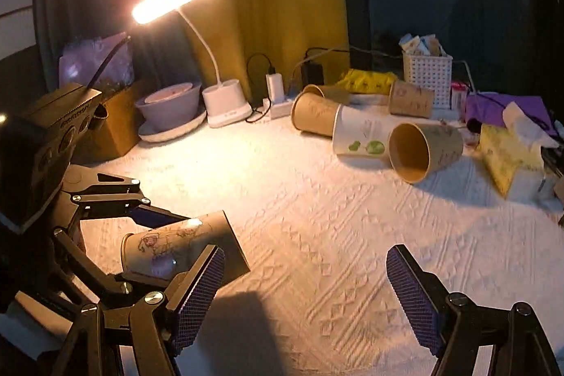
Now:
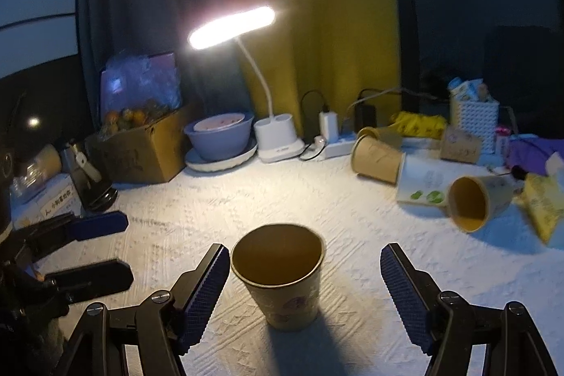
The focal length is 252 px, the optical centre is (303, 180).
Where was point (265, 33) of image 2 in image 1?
[207, 2]
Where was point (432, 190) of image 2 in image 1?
[370, 140]
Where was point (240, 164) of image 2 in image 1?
[189, 131]
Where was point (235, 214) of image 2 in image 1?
[178, 178]
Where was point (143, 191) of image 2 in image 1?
[100, 168]
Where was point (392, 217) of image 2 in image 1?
[330, 170]
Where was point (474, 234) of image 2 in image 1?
[419, 185]
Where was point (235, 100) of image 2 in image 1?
[185, 69]
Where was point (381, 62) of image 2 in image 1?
[326, 21]
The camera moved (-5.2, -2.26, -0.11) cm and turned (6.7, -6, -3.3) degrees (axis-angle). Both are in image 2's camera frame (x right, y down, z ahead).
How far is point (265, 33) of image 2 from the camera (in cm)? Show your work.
In image 1: (207, 2)
Lens distortion: too large to triangulate
Depth by eye ≈ 46.2 cm
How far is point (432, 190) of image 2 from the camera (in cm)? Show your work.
In image 1: (370, 140)
Lens distortion: too large to triangulate
Depth by eye ≈ 31.0 cm
